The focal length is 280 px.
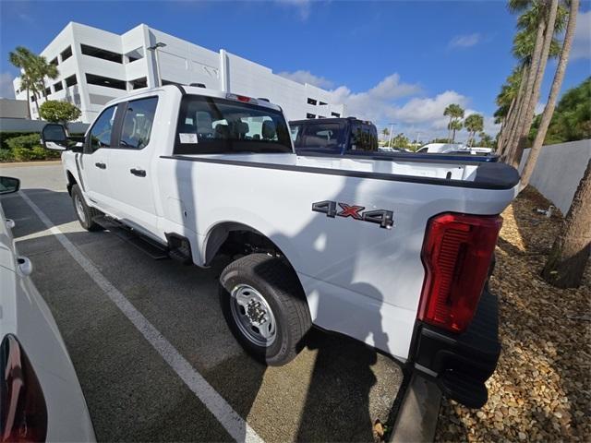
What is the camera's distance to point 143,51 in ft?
110

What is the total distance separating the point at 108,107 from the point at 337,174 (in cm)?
372

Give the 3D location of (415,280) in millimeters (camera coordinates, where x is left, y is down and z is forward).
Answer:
(-576, 283, 1373)

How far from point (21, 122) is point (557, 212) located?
129ft

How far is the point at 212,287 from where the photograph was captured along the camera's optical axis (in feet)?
11.4

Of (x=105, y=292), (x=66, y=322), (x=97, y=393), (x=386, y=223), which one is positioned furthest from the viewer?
(x=105, y=292)

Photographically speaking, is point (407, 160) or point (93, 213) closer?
point (407, 160)

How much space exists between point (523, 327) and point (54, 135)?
21.5ft

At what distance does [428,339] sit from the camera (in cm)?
141

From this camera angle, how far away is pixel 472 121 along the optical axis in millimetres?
71250

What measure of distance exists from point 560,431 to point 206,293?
3.17 metres

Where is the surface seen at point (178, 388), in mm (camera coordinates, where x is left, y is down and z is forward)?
(856, 1221, 2086)

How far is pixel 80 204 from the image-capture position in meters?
5.11

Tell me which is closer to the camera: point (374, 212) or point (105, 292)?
point (374, 212)

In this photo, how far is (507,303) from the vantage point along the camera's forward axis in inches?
128

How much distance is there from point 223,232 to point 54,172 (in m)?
16.0

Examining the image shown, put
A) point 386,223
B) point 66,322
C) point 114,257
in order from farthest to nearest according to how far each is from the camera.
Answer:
point 114,257 > point 66,322 > point 386,223

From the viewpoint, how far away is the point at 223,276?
234 cm

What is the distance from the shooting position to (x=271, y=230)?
1879mm

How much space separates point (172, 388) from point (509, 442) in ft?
7.38

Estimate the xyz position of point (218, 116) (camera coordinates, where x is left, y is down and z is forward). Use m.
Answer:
(0.84, -1.15, 3.12)

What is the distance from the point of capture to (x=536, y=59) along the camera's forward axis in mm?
12477

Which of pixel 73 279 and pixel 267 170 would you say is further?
pixel 73 279
